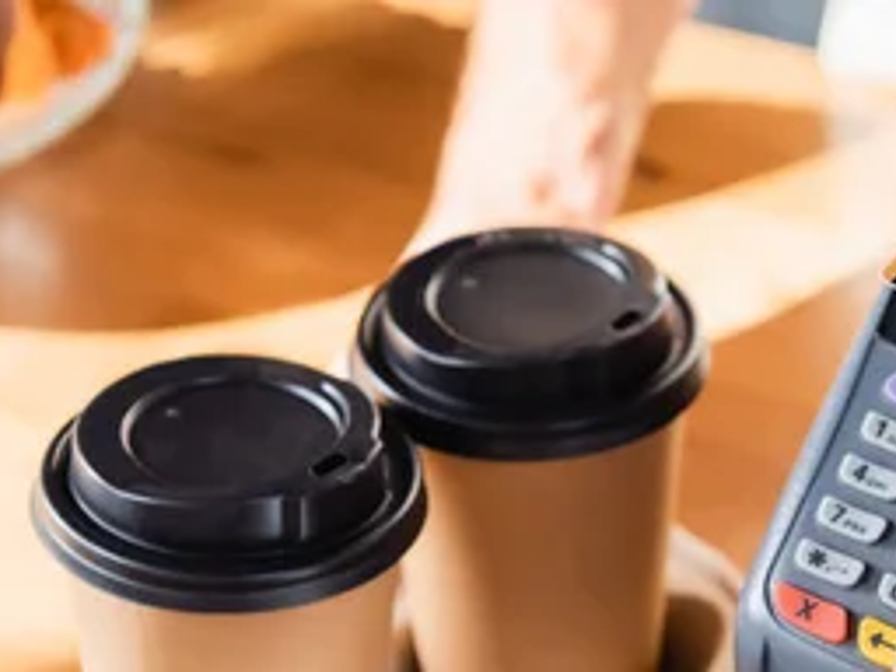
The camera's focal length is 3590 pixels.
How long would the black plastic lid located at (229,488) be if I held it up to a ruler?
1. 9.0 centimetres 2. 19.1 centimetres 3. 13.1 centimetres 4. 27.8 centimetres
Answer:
1
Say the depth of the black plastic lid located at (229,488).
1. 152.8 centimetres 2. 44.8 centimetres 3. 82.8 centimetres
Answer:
3
